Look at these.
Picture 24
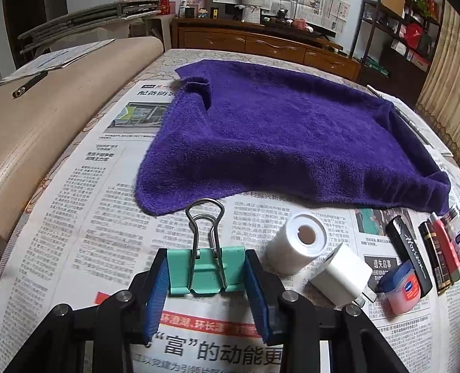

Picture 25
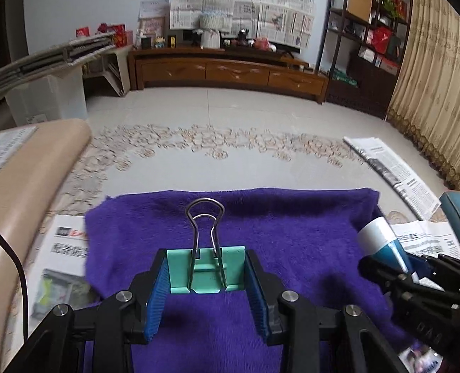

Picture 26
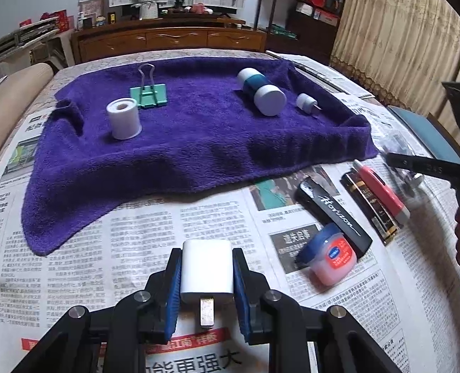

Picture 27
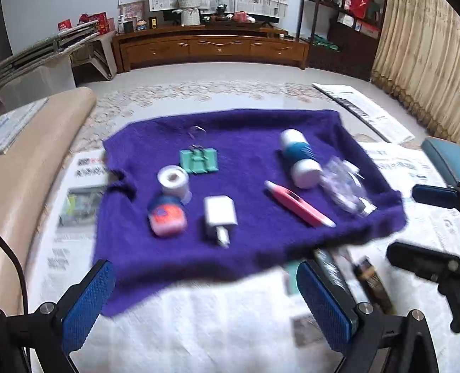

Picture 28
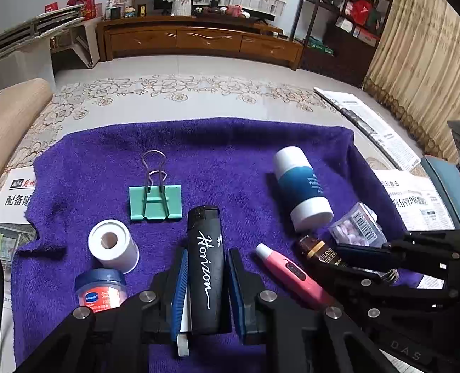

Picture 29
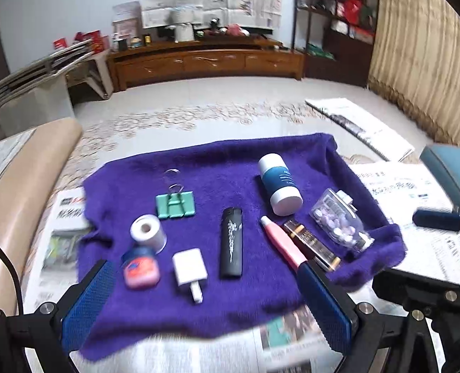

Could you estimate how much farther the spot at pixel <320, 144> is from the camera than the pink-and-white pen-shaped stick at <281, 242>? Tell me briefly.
Roughly 10 centimetres farther from the camera.
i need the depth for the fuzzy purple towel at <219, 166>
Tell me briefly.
Maybe 30 centimetres.
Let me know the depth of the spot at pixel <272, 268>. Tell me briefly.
Somewhere near 20 centimetres.
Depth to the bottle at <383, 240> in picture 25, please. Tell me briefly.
Its depth is about 14 centimetres.
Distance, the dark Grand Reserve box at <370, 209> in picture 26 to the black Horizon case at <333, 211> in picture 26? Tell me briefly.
Straight line: 5 centimetres.
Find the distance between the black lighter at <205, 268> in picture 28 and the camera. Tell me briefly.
It's roughly 11 centimetres from the lens.
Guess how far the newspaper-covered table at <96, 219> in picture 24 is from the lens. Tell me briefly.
It's about 13 centimetres away.
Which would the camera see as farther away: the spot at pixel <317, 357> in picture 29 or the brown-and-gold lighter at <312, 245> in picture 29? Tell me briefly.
the brown-and-gold lighter at <312, 245> in picture 29
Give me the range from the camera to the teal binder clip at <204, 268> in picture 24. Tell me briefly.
About 11 centimetres.
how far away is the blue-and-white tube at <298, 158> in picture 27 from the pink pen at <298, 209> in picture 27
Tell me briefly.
Around 6 centimetres.
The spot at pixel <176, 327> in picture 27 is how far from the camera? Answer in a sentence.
The spot at pixel <176, 327> in picture 27 sits about 15 centimetres away.
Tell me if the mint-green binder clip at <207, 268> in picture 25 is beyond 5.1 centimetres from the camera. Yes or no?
Yes
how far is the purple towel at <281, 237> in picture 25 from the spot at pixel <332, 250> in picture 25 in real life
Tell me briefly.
About 7 centimetres, straight-line.
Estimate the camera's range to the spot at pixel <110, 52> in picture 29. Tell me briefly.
Estimated at 151 centimetres.
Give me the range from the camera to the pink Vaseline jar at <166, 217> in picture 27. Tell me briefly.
Maybe 20 centimetres.
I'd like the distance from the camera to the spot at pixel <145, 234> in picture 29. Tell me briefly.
The depth is 19 centimetres.
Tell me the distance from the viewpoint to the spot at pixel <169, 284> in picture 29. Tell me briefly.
19 centimetres, roughly.
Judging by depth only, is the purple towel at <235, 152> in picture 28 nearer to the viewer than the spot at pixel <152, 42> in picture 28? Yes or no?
Yes
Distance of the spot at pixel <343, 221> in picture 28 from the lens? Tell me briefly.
About 17 centimetres from the camera.
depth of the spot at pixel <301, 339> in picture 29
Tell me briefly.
Close to 16 centimetres.
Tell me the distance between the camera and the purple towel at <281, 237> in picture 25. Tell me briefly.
That's 23 centimetres.
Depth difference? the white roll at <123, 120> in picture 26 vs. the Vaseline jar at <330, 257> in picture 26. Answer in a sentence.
The white roll at <123, 120> in picture 26 sits 5 centimetres further back.
